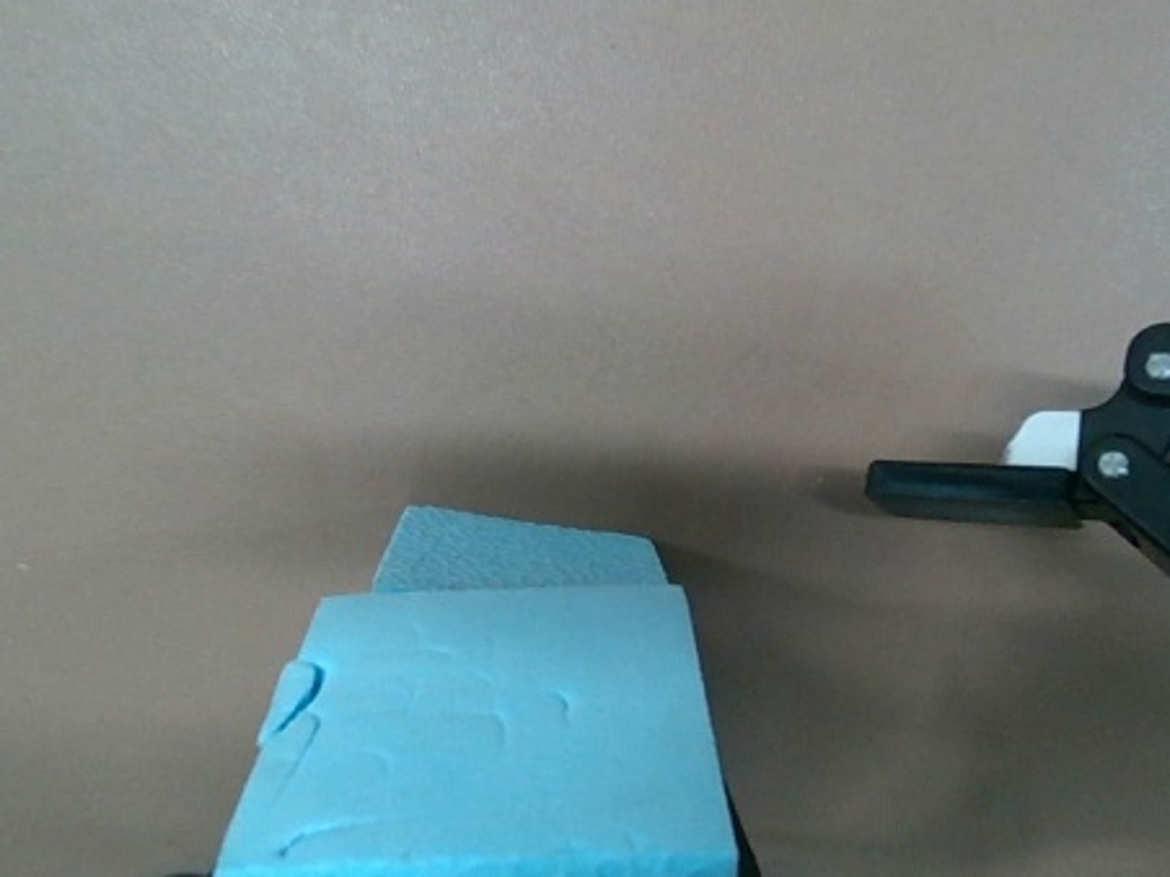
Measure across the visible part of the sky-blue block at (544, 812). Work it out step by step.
Real span ≈ 5.7 cm
Opposite edges: (239, 812), (726, 812)
Span in the image = 726 - 239 = 487 px
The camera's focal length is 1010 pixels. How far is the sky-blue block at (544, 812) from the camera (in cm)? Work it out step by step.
Depth = focal length × real span / span in the image = 1010 × 5.7 / 487 = 11.8 cm
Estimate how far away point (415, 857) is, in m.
0.11
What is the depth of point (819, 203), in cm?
23.0
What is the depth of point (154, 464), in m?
0.23
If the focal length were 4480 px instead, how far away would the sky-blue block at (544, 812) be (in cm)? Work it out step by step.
Depth = focal length × real span / span in the image = 4480 × 5.7 / 487 = 52.4 cm
